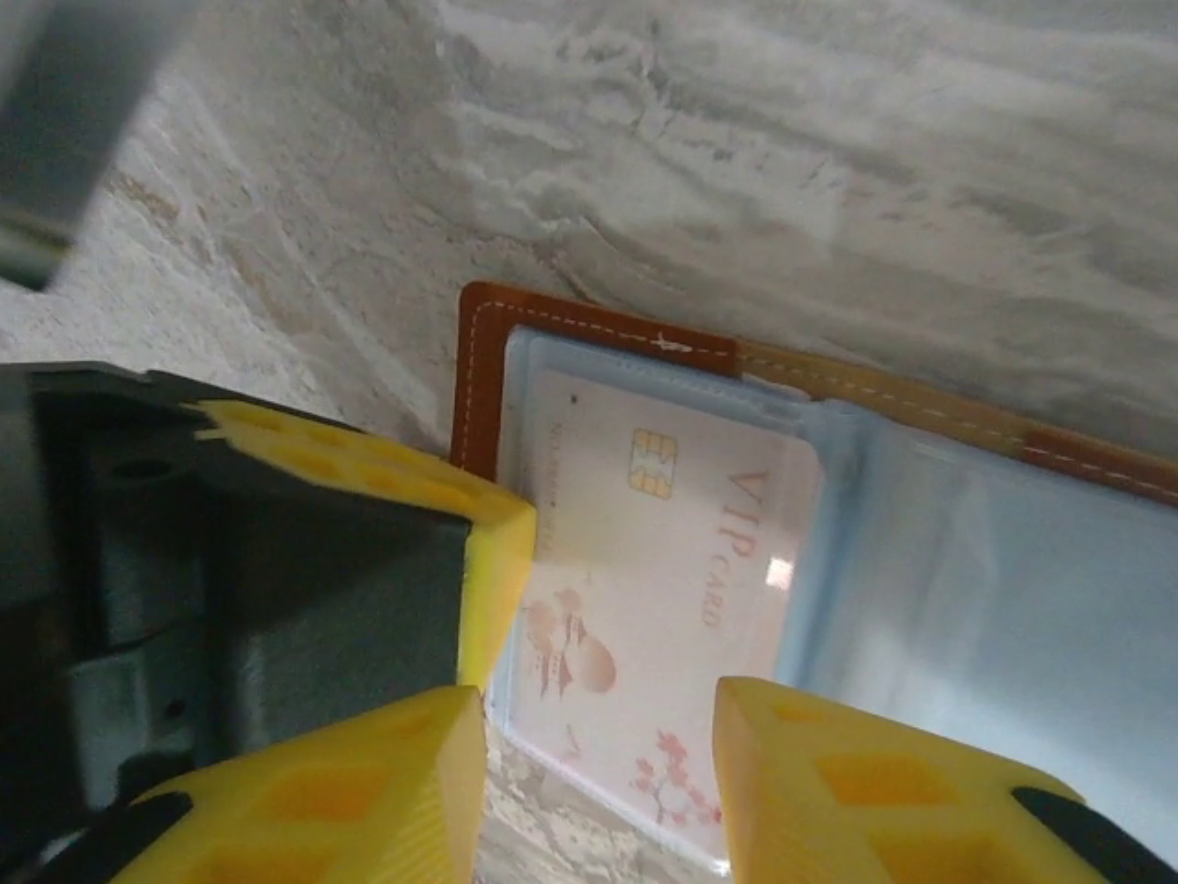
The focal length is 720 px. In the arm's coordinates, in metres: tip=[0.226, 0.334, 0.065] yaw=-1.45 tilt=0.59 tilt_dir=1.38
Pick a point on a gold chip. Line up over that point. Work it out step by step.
Gold chip: pixel (654, 465)
Going straight down, the gripper lands at: (712, 600)
Gap right in the image ≈ -0.012 m
Gap up in the image ≈ 0.022 m
Image right, in the arm's axes = (cos(yaw), sin(yaw)) = (cos(-1.45), sin(-1.45)) = (0.121, -0.993)
Image up, in the arm's axes = (-sin(yaw), cos(yaw)) = (0.993, 0.121)
Move = gap right × image right + gap up × image up = -0.012 × (0.121, -0.993) + 0.022 × (0.993, 0.121) = (0.020, 0.015) m
New position = tip + move = (0.226, 0.334) + (0.020, 0.015) = (0.246, 0.349) m
Distance to move = √(0.020² + 0.015²) = 0.025 m
Lined up before moving (within 0.02 m)? 0.025 ≥ 0.02, so no
